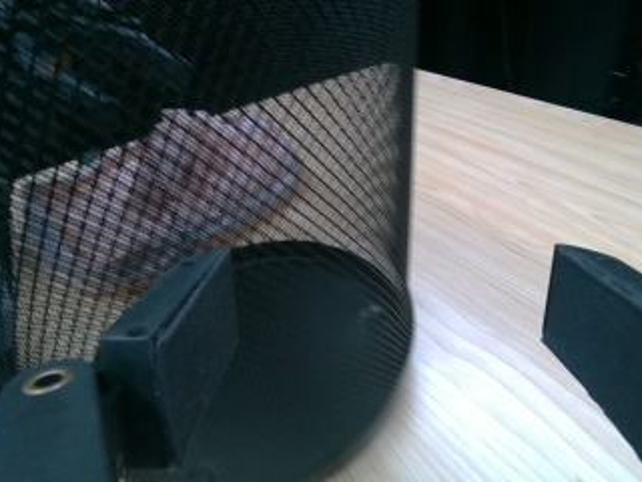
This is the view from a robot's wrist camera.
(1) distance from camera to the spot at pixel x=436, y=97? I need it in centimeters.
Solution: 59.0 centimeters.
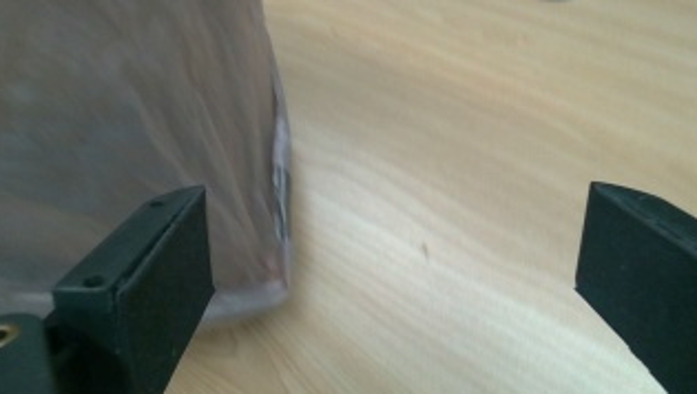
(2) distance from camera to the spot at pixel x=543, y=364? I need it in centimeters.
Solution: 21.9 centimeters.
